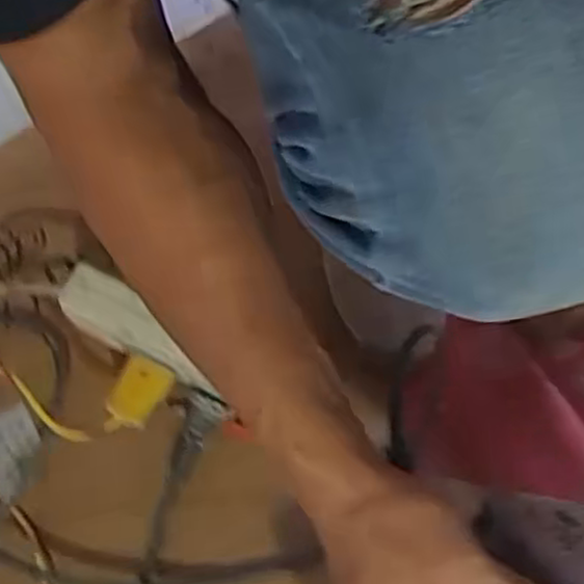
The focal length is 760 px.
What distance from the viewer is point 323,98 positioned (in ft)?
0.743

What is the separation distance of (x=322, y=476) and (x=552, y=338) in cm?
29.6

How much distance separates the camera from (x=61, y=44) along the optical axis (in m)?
0.315

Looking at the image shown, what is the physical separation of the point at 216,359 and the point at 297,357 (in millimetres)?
37

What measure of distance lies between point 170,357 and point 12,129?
0.262 meters

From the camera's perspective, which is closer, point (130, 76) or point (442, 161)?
point (442, 161)

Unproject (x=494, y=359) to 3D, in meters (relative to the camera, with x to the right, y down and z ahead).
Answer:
(0.149, 0.050, 0.554)

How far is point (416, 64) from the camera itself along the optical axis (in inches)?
7.65

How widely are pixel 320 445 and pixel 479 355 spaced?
0.261 metres

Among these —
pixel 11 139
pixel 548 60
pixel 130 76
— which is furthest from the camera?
pixel 11 139

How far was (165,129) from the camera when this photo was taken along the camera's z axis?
13.54 inches

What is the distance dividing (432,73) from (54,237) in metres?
0.454

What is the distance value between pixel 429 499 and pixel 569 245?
156 millimetres

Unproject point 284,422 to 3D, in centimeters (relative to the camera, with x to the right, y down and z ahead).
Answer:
(-0.3, 5.8, 33.3)

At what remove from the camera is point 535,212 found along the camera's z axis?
0.188 metres

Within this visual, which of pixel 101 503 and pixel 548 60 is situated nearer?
pixel 548 60

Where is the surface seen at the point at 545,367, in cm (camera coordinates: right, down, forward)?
(18.4, 5.6, 54.8)

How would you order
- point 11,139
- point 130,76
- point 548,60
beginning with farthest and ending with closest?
1. point 11,139
2. point 130,76
3. point 548,60

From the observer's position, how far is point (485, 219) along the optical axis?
19.3 cm

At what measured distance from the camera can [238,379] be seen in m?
0.340

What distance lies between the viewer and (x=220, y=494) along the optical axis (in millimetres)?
544

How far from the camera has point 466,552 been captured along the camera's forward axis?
0.301 metres

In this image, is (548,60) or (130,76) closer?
(548,60)
